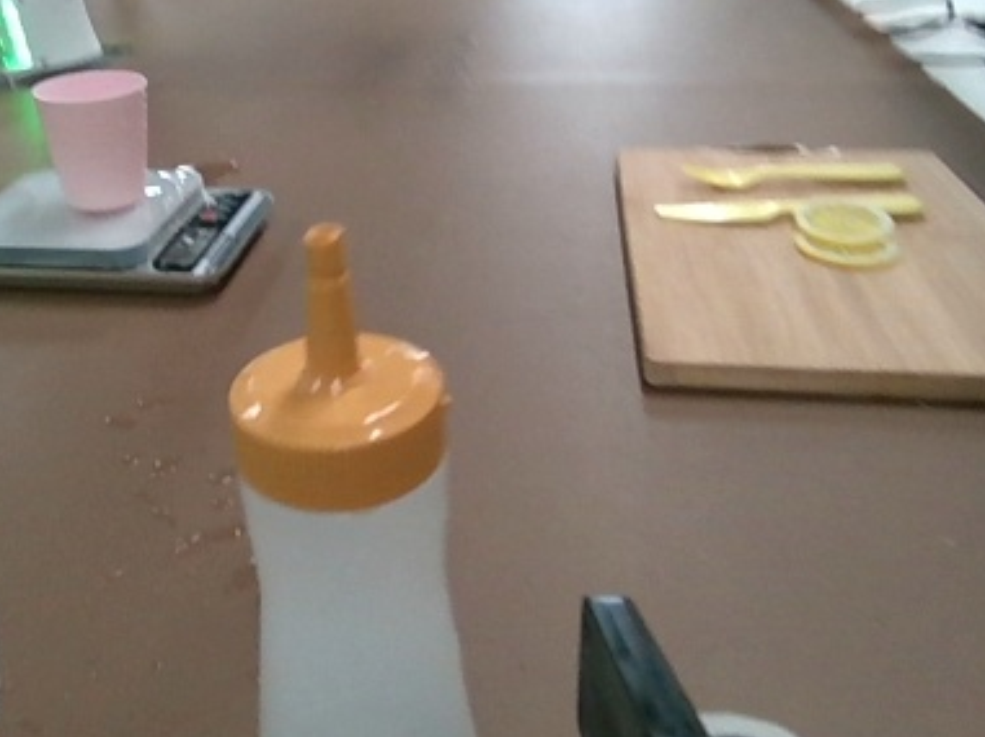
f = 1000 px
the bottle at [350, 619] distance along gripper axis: 0.077 m
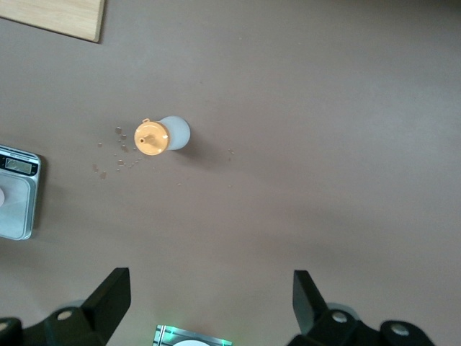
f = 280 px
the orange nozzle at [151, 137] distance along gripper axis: 0.281 m
